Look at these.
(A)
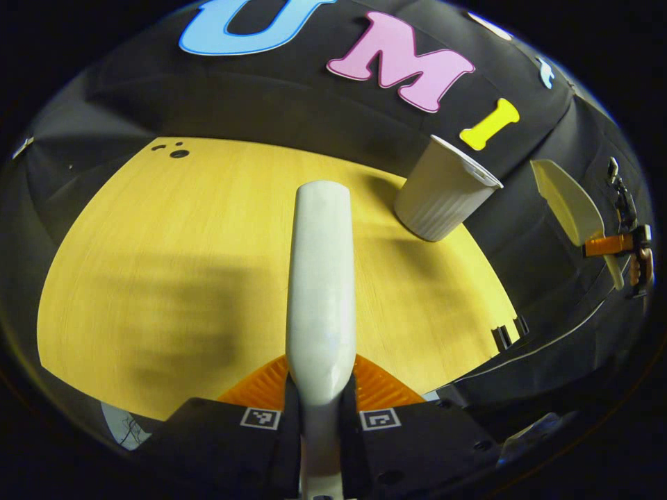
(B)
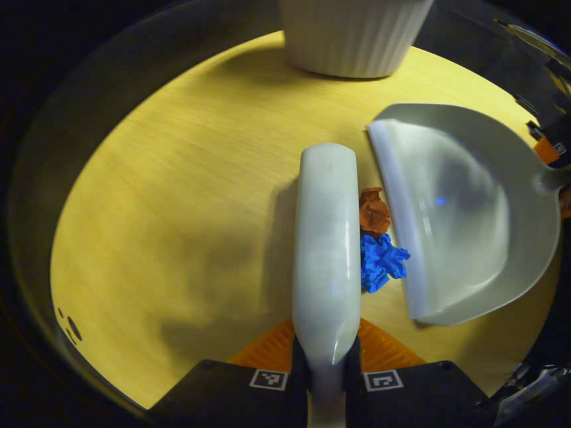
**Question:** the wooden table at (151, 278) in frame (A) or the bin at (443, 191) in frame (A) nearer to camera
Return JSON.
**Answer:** {"answer": "wooden table"}

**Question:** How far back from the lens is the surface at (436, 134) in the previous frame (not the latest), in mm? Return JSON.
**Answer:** {"answer_mm": 560}

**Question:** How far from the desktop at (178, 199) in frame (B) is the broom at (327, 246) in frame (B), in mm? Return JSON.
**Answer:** {"answer_mm": 147}

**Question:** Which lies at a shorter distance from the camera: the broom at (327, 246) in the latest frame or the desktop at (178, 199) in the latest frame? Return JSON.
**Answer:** {"answer": "broom"}

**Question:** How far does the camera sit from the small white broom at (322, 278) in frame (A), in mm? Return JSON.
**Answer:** {"answer_mm": 115}

